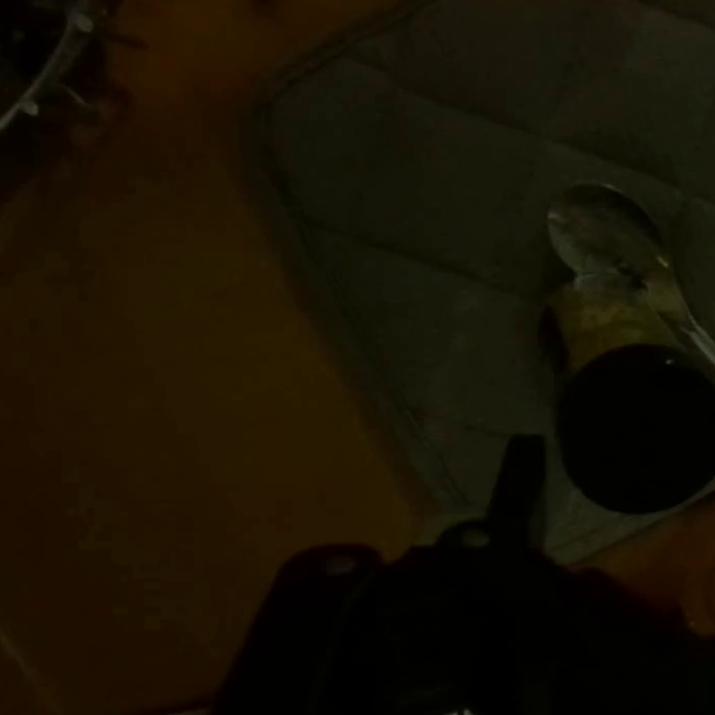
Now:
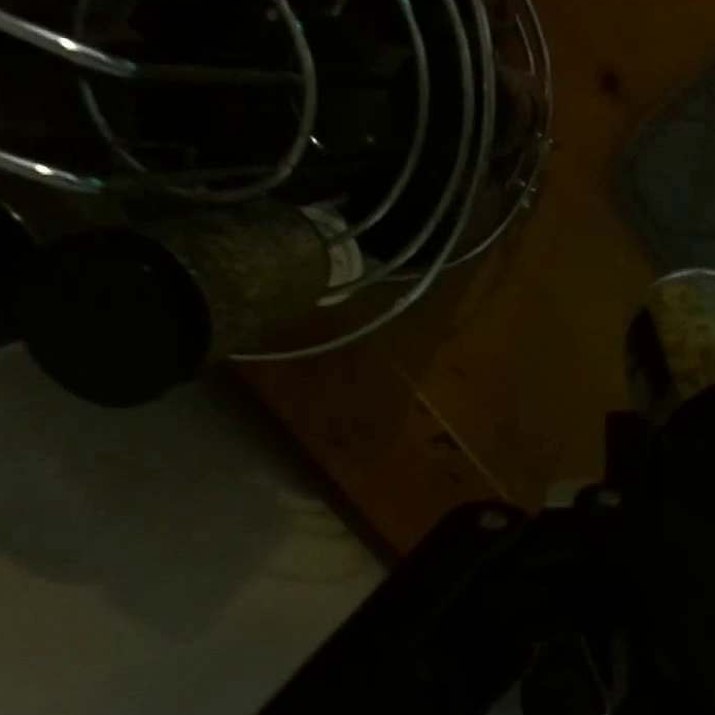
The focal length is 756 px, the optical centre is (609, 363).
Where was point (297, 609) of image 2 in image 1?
out of view
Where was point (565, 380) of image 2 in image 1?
[120, 430]
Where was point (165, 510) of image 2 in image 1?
out of view
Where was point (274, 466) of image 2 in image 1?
out of view
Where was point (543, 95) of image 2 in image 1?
out of view
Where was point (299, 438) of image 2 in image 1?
out of view
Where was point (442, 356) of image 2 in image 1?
out of view
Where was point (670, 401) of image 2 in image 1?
moved
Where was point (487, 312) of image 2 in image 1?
out of view
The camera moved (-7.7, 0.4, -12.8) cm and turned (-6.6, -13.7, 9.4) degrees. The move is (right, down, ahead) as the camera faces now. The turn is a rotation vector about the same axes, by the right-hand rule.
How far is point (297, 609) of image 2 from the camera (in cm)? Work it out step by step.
Same point in image 1: out of view, so can't triangulate
Estimated depth ≈ 42.6 cm
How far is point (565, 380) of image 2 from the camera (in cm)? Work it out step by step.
Same point in image 1: (120, 430)
Lens distortion: small
Corrected for the turn = (120, 430) rotated by (6.6, 13.7, -9.4) degrees = (356, 396)
Disparity in x = 356 - 565 = -209 px
Pixels from centre = 356 - 609 = -253 px
Depth = (focal length × move right - pixels from centre × move ahead) / disparity = (756 × (-7.7) - (-253) × (-12.8)) / (-209) = (-5821.2 - 3238.4) / (-209) = -9059.6 / (-209) = 43.3 cm
